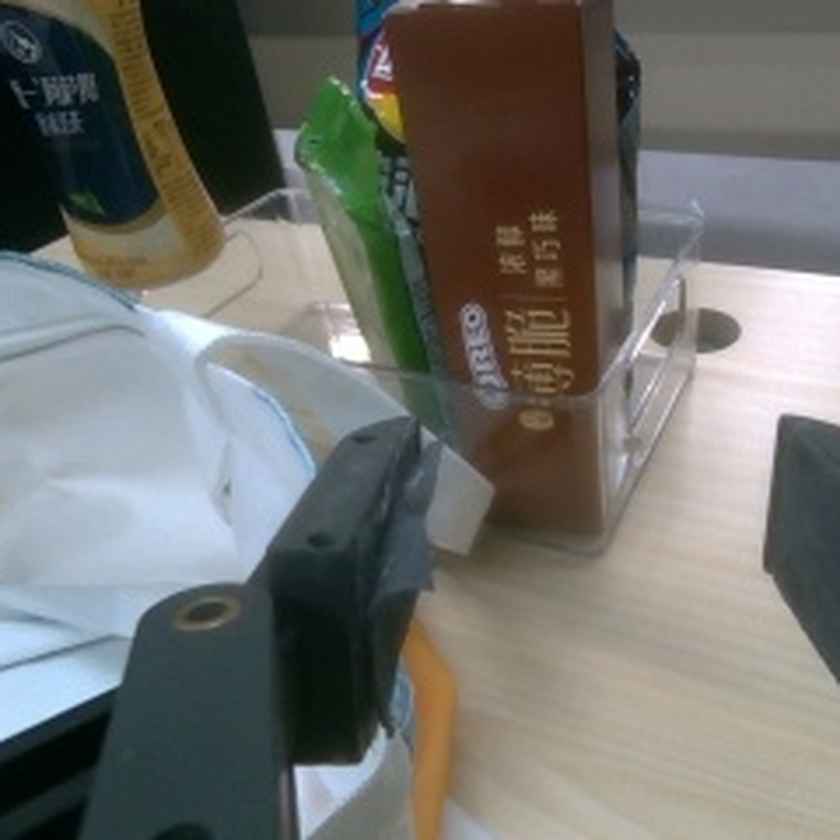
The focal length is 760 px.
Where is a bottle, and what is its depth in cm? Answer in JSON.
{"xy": [145, 225], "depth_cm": 29.4}
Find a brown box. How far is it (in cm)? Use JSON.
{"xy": [505, 64], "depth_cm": 19.8}
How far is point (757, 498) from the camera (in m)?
0.317
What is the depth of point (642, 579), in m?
0.289
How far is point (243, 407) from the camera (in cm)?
17.4
